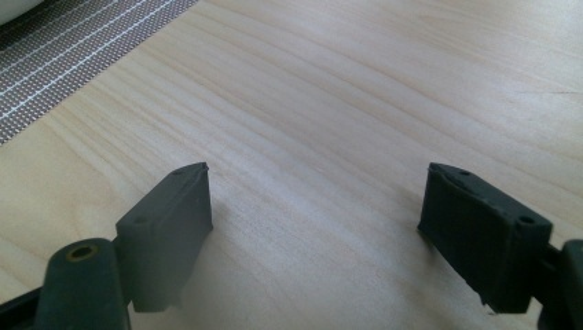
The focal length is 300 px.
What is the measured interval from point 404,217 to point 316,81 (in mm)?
71

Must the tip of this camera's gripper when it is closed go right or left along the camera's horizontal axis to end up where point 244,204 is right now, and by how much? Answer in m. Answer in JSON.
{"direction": "left", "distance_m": 0.026}

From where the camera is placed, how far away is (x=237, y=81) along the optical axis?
0.14 metres

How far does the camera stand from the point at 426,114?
0.417 ft

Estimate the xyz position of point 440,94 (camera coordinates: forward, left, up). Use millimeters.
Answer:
(133, -67, 31)

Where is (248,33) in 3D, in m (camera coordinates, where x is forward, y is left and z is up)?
(0.153, 0.022, 0.067)

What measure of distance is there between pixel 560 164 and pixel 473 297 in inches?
2.67

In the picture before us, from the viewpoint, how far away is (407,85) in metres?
0.14

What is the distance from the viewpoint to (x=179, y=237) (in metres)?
0.07

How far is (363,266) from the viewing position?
9.7 centimetres

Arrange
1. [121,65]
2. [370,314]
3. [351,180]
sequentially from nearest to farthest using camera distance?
[370,314], [351,180], [121,65]

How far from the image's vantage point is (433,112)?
0.13 metres

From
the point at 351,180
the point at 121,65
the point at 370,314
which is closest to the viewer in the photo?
the point at 370,314

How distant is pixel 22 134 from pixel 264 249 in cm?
11.2

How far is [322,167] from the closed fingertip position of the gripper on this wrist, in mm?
7

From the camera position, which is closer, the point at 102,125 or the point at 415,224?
the point at 415,224

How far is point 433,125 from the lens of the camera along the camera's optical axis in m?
0.12

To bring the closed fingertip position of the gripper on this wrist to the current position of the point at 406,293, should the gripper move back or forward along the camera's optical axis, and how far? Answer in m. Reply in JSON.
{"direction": "back", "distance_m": 0.020}

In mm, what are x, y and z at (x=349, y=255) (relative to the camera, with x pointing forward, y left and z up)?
(99, -20, -30)

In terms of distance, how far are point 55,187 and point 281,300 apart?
3.65 inches

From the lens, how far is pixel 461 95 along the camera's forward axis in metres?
0.13

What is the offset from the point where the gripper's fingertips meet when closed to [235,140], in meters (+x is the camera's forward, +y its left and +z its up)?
(0.008, 0.031, 0.016)

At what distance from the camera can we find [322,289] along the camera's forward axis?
9.3 cm

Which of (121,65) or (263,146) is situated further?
(121,65)

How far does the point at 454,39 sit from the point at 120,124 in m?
0.16

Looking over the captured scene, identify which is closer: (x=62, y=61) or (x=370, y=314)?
(x=370, y=314)

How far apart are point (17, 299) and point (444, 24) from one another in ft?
0.64
